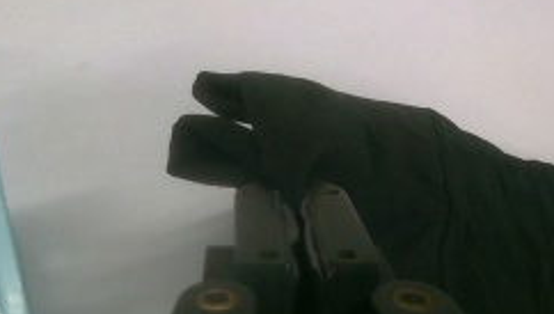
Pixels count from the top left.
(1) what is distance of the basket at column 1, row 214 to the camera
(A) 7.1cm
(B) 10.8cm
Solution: (B) 10.8cm
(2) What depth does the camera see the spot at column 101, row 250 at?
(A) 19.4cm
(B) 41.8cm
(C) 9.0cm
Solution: (A) 19.4cm
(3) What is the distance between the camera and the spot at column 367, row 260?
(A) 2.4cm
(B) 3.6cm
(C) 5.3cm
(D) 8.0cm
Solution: (D) 8.0cm
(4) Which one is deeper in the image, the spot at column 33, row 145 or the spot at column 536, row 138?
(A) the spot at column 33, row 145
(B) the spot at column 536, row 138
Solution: (B) the spot at column 536, row 138
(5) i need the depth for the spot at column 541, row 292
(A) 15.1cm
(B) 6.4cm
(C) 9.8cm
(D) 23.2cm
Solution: (D) 23.2cm
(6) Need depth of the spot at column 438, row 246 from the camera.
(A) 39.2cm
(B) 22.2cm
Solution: (B) 22.2cm
